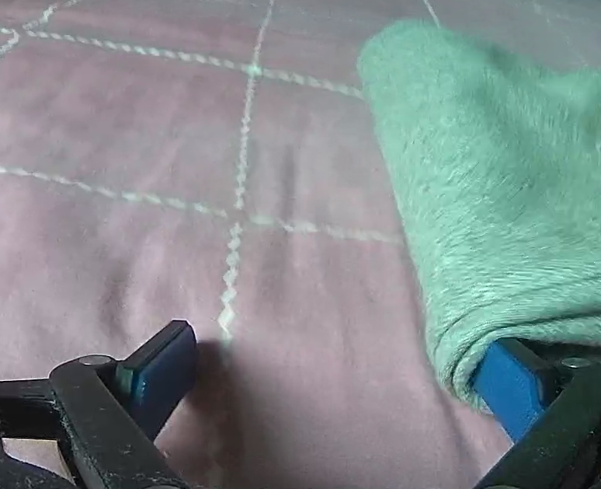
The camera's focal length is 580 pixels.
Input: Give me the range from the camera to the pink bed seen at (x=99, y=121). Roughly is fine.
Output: 0.26 m
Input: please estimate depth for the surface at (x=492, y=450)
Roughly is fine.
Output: 0.15 m
